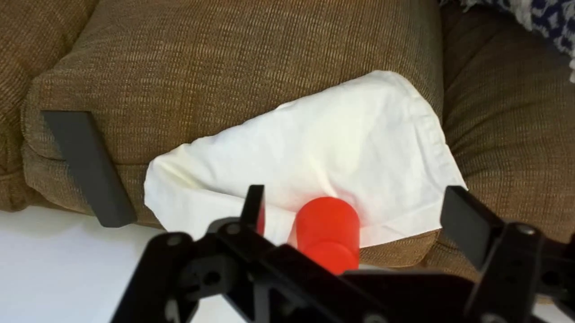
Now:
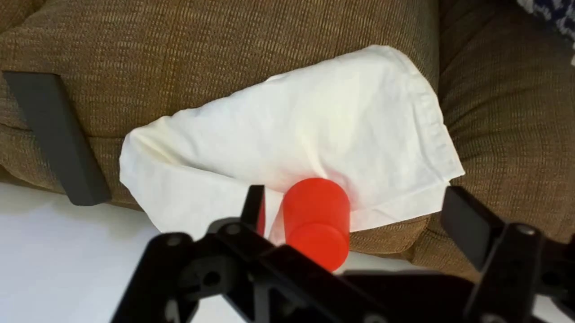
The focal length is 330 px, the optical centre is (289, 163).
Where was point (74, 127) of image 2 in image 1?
[103, 157]
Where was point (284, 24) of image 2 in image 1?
[292, 55]
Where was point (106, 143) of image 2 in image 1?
[132, 170]
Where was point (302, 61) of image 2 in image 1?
[309, 89]
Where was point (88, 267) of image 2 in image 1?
[116, 284]
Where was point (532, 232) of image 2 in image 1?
on the gripper
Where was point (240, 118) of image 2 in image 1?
[253, 144]
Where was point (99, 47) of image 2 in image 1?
[125, 84]
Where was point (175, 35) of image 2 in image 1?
[192, 70]
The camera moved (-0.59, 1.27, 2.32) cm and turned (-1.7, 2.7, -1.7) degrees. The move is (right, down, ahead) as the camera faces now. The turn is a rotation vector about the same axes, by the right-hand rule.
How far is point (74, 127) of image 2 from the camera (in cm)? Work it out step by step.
In image 1: (103, 157)
Lens distortion: small
Without the rotation = (103, 157) rotated by (1.7, -2.7, 1.7) degrees = (82, 141)
Disparity in y = 141 − 127 = 14 px
Pixels from centre = 141 − 163 = -22 px
Depth = (focal length × move down − pixels from centre × move ahead) ÷ disparity = (330 × 1.27 − (-22) × 2.32) ÷ 14 = (419.1 − (-51.04)) ÷ 14 = 470.14 ÷ 14 = 33.6 cm
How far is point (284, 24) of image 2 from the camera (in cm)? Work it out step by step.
In image 1: (292, 55)
Lens distortion: small
Without the rotation = (292, 55) rotated by (1.7, -2.7, 1.7) degrees = (280, 44)
Disparity in y = 44 − 24 = 20 px
Pixels from centre = 44 − 163 = -119 px
Depth = (focal length × move down − pixels from centre × move ahead) ÷ disparity = (330 × 1.27 − (-119) × 2.32) ÷ 20 = (419.1 − (-276.08)) ÷ 20 = 695.18 ÷ 20 = 34.8 cm
